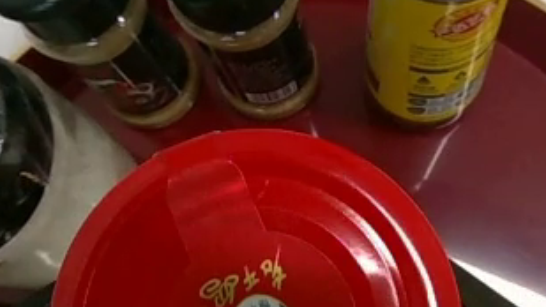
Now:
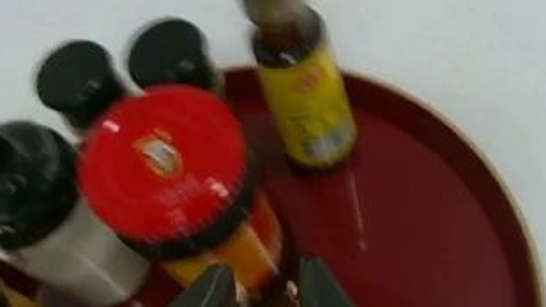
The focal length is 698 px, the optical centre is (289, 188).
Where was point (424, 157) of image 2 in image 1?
out of view
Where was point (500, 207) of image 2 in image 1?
out of view
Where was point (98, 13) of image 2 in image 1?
out of view
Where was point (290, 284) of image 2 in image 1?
out of view
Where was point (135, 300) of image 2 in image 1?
hidden
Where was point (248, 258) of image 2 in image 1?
out of view
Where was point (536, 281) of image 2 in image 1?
out of view
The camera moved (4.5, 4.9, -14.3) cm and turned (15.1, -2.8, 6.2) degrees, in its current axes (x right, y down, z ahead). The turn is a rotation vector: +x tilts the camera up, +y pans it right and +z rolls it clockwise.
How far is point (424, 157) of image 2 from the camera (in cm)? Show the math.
Same point in image 1: out of view, so can't triangulate
Estimated depth ≈ 39.5 cm
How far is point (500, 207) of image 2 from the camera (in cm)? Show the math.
Same point in image 1: out of view, so can't triangulate
Estimated depth ≈ 35.7 cm
